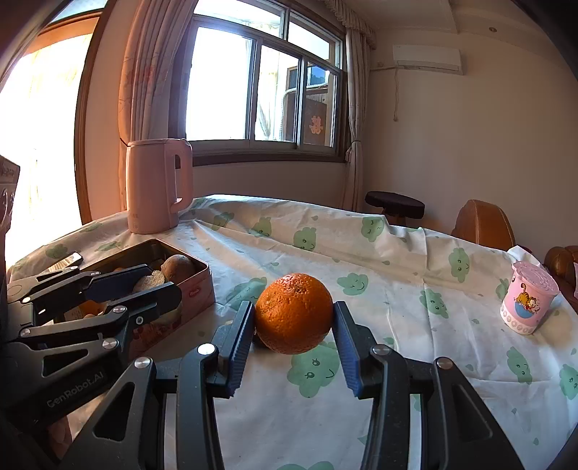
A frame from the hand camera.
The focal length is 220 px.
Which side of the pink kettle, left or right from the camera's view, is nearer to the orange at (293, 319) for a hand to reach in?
right

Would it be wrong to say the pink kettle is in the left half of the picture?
no

